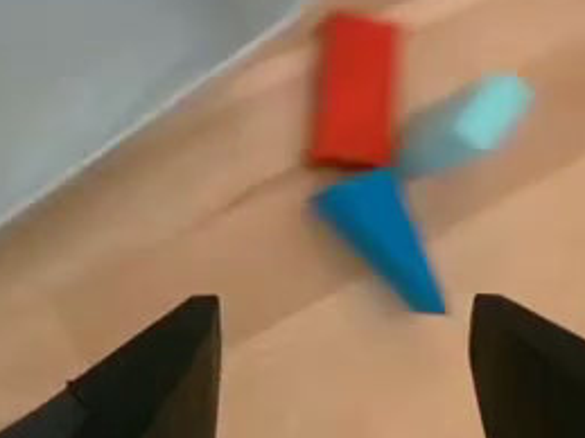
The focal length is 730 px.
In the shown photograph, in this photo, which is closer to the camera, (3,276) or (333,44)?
(3,276)

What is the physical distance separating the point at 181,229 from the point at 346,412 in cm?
9.7

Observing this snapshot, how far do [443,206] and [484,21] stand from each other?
3.34 inches

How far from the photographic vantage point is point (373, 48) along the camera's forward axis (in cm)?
29.0

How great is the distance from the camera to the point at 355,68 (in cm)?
28.9

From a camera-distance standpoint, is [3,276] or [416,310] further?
[416,310]

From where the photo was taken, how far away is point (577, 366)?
8.0cm

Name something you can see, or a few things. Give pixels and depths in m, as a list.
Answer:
- dark blue wedge (382, 231): 0.280 m

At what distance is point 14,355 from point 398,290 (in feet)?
0.482

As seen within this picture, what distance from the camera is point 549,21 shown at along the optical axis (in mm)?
330

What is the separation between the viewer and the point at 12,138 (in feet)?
0.860

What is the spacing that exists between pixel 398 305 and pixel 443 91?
3.67 inches

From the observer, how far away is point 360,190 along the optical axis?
0.921ft

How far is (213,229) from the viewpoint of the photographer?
0.281m

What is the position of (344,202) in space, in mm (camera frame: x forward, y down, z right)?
(281, -7, 19)

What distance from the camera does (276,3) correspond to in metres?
0.291

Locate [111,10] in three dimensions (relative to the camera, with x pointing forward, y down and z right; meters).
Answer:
(0.275, -0.080, -0.069)
